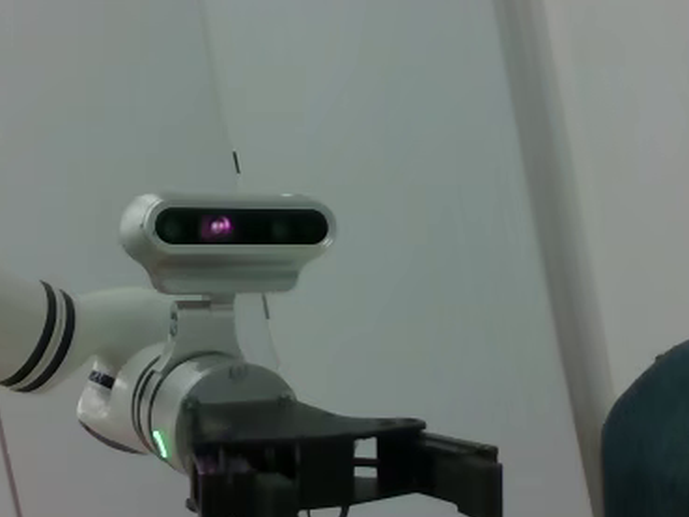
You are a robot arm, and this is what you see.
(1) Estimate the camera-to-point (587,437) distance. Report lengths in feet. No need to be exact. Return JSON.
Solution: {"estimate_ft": 5}
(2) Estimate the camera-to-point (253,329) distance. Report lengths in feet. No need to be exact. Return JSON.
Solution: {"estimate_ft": 5}
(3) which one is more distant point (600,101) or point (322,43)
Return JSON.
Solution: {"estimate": "point (322,43)"}
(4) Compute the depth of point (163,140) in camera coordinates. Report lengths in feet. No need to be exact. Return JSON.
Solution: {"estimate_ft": 5}
